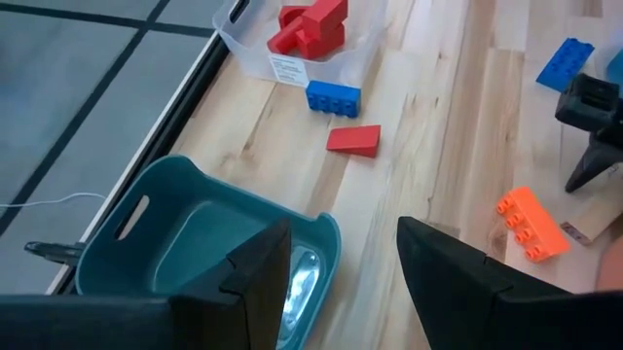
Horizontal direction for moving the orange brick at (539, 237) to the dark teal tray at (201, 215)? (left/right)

left

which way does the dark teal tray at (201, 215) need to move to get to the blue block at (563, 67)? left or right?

right

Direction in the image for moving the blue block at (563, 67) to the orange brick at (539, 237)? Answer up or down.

down

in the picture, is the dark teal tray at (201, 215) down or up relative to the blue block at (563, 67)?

down

